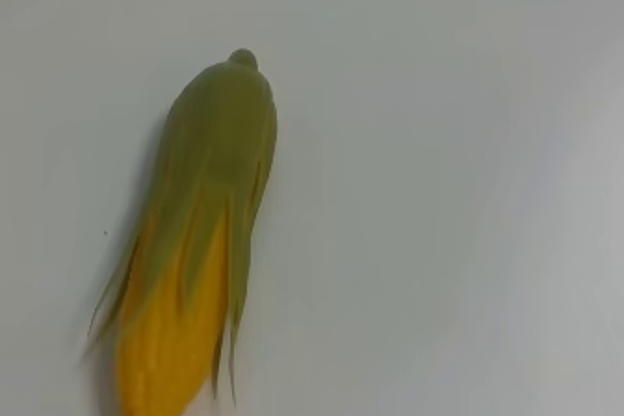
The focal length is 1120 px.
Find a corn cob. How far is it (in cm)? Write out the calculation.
Pixel: (194, 240)
Opposite edges: (131, 235), (250, 256)
Span in the image = √((250 - 131)² + (256 - 235)²) = 121 px
Real span ≈ 4.8 cm
Depth = focal length · real span / span in the image = 1120 · 4.8 / 121 = 44.4 cm
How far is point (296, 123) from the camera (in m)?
0.530
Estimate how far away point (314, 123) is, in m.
0.531
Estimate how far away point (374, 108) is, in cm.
54.1
